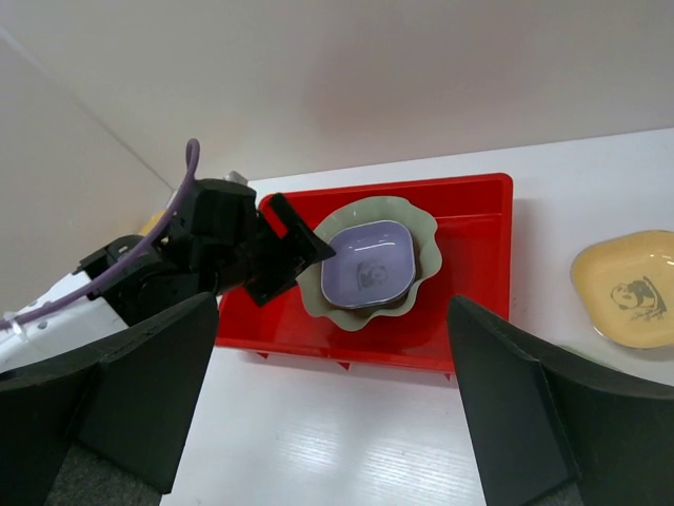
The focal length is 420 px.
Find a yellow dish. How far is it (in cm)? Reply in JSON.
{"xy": [623, 274], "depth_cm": 51.9}
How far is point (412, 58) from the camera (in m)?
0.598
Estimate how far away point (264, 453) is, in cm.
58.0
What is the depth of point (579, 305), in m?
0.525
